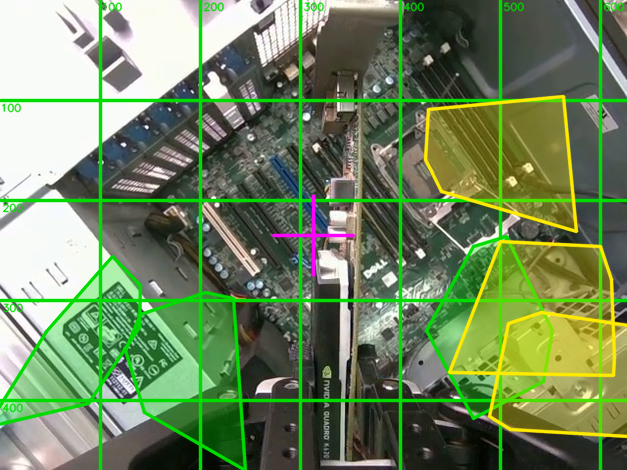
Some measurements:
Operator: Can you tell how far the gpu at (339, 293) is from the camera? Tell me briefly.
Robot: Around 0.130m.
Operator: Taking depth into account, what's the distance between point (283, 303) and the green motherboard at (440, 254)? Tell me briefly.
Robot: Somewhere around 0.168m.
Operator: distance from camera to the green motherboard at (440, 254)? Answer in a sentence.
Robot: Its depth is about 0.396m.
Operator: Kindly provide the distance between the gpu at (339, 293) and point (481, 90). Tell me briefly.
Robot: Approximately 0.344m.
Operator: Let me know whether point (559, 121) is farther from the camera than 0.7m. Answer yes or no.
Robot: no
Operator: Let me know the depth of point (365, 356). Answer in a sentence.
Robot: I'd estimate 0.139m.
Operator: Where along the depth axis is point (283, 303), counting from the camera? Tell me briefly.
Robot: About 0.395m from the camera.
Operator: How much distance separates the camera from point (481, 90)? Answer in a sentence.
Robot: It's 0.383m away.
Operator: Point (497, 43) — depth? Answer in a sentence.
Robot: It's about 0.329m away.
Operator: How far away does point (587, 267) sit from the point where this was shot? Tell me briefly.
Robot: 0.418m, roughly.
